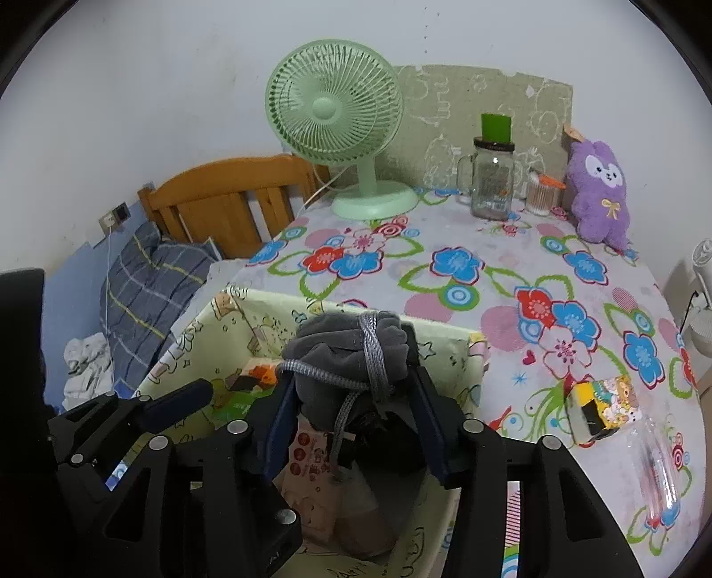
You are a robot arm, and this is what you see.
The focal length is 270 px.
> Kindly provide the distance between the spot at pixel column 383, row 234 and the spot at pixel column 373, row 86. Answer in cm.
Around 23.4 cm.
> Tell me the distance from the camera to the spot at pixel column 173, row 130. Answer in cm.
Depth: 65.6 cm.
> camera to the spot at pixel column 233, row 270 distance pls
Answer in cm.
Roughly 58.4 cm from the viewpoint.
> Estimate the distance that separates the spot at pixel column 161, row 309 and the spot at pixel column 173, row 130. Answer in cm.
They're about 62.9 cm apart.
> Estimate the camera's range to the spot at pixel column 161, row 309. Answer in cm.
Roughly 70.4 cm.
> I need to know: is the spot at pixel column 373, row 86 nearer the camera than the spot at pixel column 383, row 234 is? Answer yes or no.
yes
> Let me know the depth of the spot at pixel column 179, row 427. Answer in cm.
The depth is 16.1 cm.
> I want to know how far the spot at pixel column 266, row 361 is from the camera. Answer in cm.
Approximately 22.1 cm.
